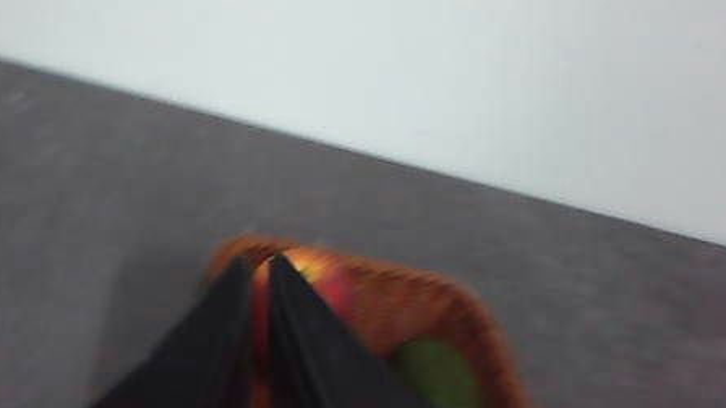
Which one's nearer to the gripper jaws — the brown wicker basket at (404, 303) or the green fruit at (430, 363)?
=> green fruit
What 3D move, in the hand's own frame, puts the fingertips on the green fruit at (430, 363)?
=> right: 4.0 inches, down: 9.1 inches and forward: 10.0 inches
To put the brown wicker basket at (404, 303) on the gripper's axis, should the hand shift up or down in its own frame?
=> down
